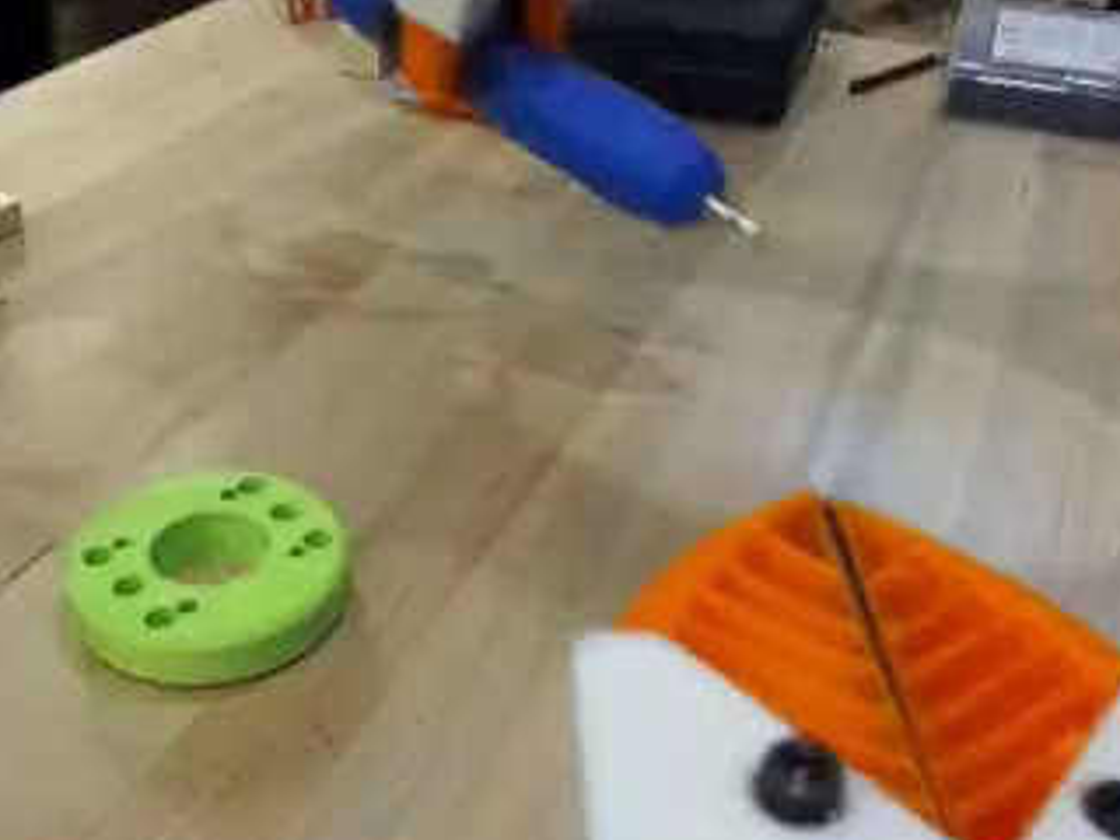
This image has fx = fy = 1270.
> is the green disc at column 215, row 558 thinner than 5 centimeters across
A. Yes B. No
B
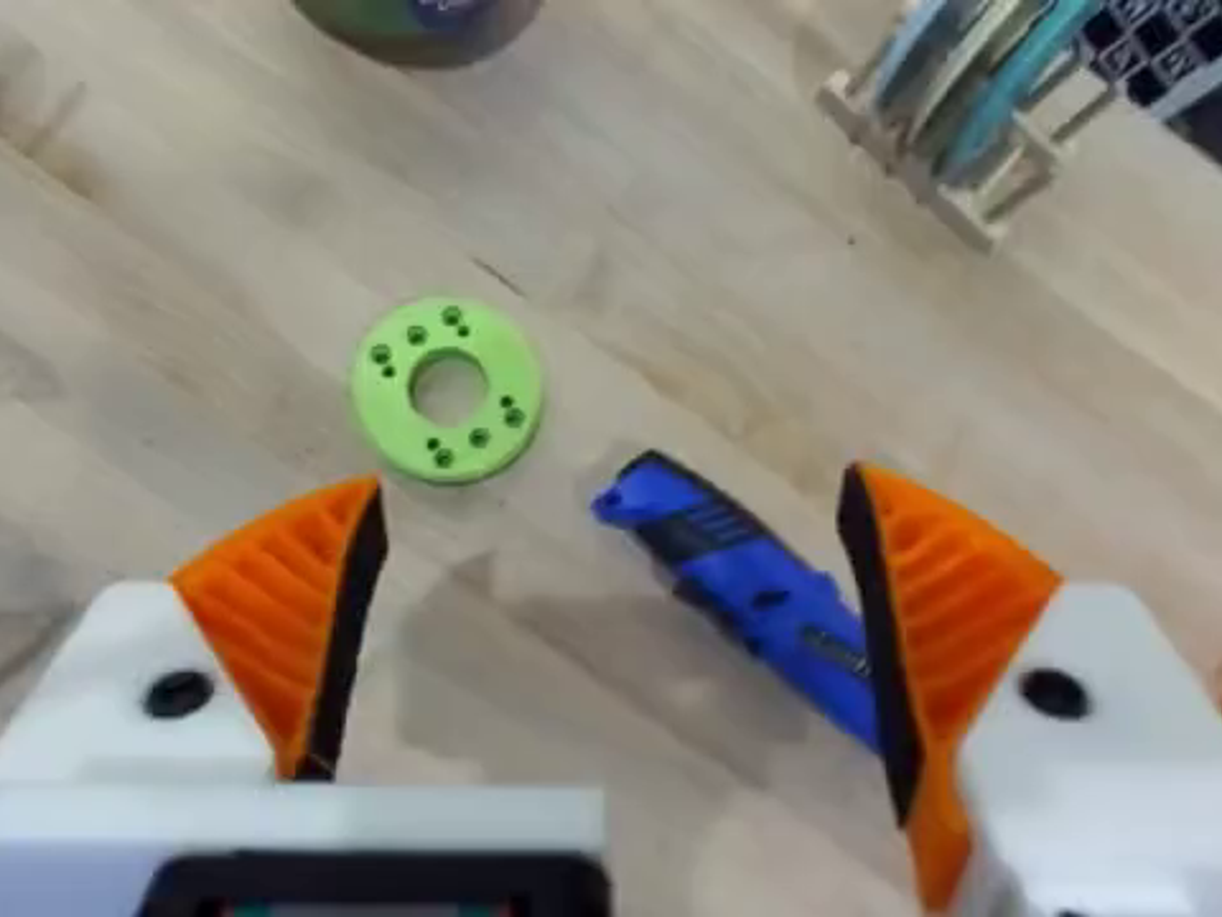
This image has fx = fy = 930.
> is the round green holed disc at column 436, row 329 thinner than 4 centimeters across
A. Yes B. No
B
